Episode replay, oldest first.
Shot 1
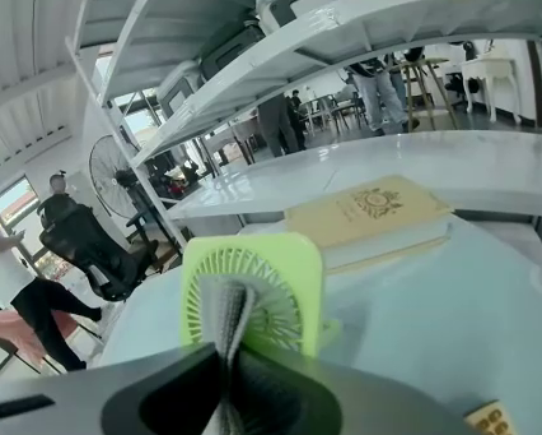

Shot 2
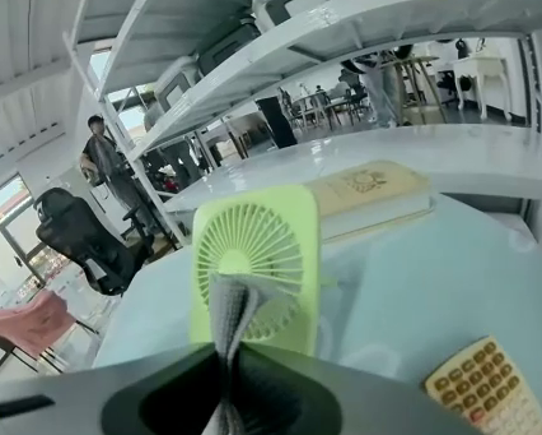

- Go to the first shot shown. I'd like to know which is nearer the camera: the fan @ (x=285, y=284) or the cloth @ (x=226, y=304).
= cloth
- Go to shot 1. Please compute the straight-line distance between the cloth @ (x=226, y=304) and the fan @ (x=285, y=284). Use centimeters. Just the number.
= 3.8
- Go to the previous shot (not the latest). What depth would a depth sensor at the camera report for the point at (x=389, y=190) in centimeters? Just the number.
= 28.8
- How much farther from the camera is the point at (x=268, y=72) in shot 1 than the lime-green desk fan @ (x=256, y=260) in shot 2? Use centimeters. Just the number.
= 51.5
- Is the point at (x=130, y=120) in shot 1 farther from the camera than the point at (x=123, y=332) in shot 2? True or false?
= true
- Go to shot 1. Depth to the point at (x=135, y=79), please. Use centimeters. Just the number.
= 78.1
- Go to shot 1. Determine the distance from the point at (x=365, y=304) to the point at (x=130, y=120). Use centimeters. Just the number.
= 529.6
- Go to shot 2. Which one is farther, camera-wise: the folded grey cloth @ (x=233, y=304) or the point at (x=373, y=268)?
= point at (x=373, y=268)
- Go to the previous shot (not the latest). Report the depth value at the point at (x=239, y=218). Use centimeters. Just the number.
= 164.2
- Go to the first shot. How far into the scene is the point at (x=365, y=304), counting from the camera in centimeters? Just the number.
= 19.0
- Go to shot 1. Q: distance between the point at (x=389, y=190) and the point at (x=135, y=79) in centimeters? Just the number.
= 124.6
